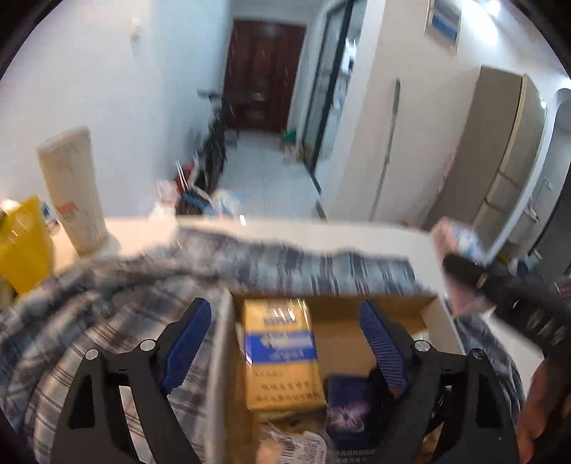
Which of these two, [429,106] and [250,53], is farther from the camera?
[250,53]

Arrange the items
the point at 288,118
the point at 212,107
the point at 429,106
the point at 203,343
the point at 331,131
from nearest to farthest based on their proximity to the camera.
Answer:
the point at 203,343, the point at 429,106, the point at 331,131, the point at 212,107, the point at 288,118

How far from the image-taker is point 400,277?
29.6 centimetres

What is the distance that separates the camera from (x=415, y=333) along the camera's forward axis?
0.210 m

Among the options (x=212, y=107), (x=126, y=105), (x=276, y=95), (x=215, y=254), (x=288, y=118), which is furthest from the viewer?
(x=288, y=118)

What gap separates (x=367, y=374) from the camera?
0.173 m

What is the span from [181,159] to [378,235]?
1953 millimetres

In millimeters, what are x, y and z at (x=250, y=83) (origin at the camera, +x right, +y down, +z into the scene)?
(-583, -2633, 2960)

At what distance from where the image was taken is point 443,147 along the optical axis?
124.4 centimetres

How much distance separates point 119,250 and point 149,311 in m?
0.134

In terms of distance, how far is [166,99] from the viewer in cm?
113.0

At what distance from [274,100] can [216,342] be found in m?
3.954

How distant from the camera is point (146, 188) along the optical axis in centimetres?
113.4

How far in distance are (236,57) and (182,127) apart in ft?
7.336

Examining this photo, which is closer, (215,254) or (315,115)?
(215,254)

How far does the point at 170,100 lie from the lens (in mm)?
1201

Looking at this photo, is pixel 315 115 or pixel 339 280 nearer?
pixel 339 280

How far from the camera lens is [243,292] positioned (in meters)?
0.189

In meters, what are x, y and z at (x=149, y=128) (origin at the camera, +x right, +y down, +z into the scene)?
(-0.827, -0.685, 1.024)

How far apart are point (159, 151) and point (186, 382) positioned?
1.533 metres

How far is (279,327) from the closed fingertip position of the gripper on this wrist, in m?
0.042

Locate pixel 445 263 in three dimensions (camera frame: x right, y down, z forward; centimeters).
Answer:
(11.0, 1.5, 12.0)

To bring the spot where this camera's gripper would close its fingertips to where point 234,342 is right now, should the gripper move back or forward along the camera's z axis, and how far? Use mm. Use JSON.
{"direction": "forward", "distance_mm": 47}

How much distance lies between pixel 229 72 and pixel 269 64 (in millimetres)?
675

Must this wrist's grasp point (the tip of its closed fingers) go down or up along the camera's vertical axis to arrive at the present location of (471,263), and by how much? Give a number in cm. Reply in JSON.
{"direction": "up", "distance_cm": 2.0}

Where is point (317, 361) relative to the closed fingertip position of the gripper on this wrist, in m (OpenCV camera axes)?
(0.024, 0.052, 0.011)

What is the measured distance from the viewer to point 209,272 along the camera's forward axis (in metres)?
0.233
